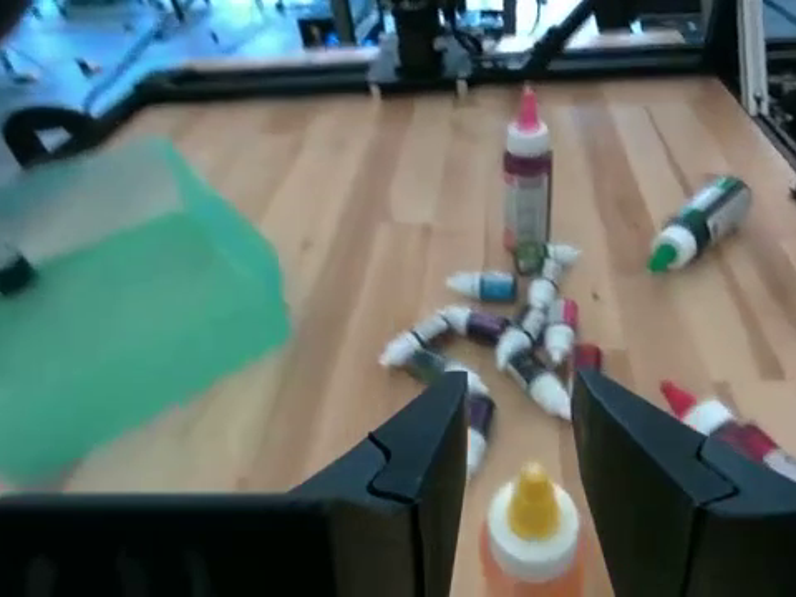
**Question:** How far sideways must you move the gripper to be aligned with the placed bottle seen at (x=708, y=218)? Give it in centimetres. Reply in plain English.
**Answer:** Close to 15.3 cm right.

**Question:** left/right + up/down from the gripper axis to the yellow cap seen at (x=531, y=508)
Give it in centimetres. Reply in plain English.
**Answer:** It's 0.5 cm right and 4.7 cm down in the gripper's frame.

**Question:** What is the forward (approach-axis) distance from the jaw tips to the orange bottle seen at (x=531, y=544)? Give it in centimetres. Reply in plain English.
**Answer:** Something like 2.1 cm.

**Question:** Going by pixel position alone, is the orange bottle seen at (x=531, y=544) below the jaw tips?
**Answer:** Yes.

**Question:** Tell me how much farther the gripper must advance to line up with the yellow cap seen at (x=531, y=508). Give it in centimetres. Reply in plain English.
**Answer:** 2.2 cm forward.

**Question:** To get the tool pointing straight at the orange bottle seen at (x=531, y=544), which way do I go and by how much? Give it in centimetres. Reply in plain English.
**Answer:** Just 0.6 cm right and 5.9 cm down.

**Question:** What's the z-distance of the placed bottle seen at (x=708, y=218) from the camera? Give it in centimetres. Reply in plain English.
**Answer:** It's about 37.5 cm away.

